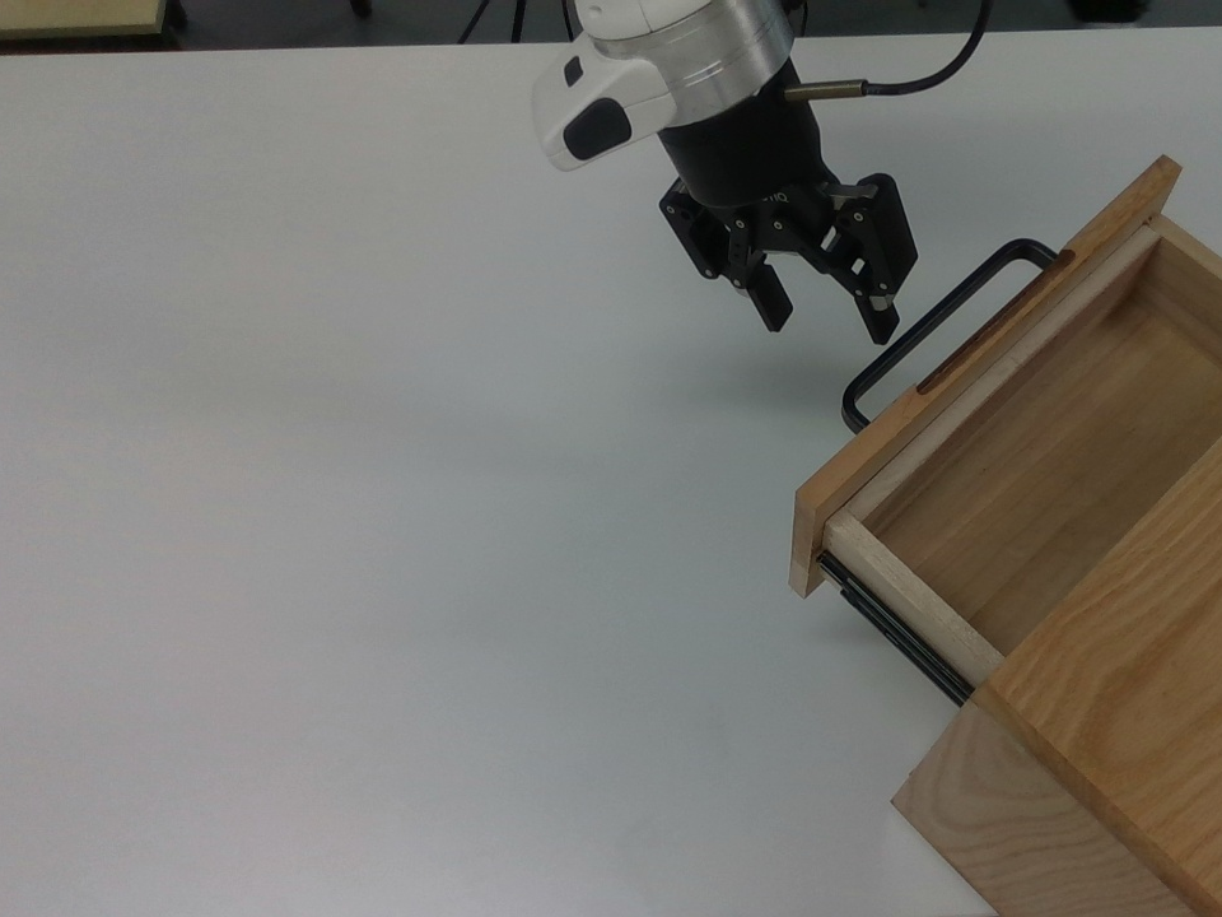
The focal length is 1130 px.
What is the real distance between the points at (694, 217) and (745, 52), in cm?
14.1
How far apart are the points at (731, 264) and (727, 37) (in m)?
0.17
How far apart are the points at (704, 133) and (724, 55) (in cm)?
4.4
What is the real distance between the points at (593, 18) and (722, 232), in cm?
18.3
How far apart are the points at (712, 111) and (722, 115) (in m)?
0.01
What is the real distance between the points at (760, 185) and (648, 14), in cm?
10.2
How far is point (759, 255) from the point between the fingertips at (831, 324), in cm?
5.9
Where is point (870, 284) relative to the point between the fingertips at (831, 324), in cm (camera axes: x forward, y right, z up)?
-6.2, 1.7, 1.4
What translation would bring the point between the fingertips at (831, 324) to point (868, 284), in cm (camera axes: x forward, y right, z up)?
-6.3, 1.6, 1.4
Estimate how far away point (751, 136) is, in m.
0.54
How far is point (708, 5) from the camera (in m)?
0.48
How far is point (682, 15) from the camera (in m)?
0.48
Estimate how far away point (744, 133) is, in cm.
53.5
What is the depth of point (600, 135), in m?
0.52
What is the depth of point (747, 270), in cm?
64.6
